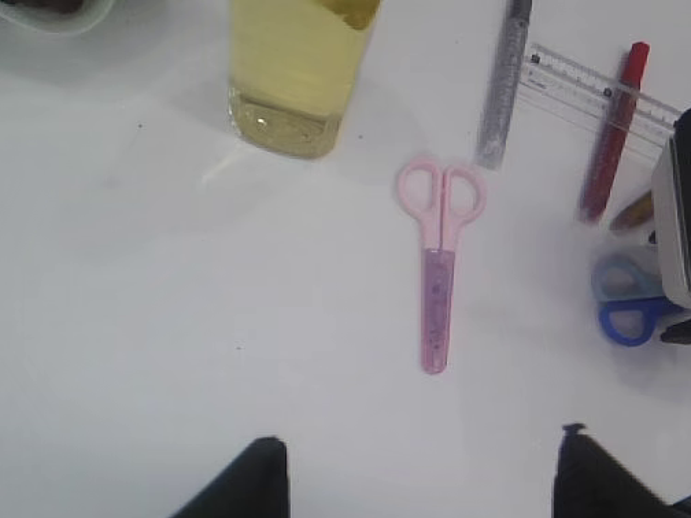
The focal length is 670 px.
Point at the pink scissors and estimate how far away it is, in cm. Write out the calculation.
Location: (442, 222)
Opposite edges: (442, 170), (442, 370)
Size in pixels = 370 - 170 = 200 px
True size ≈ 11.7 cm
Depth = focal length · true size / size in pixels = 670 · 11.7 / 200 = 39.2 cm
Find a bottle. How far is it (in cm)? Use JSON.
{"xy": [295, 48], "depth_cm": 27.4}
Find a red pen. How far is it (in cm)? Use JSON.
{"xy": [599, 181], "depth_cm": 41.2}
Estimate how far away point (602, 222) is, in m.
0.413
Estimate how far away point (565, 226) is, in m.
0.406
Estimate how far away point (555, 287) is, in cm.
39.6
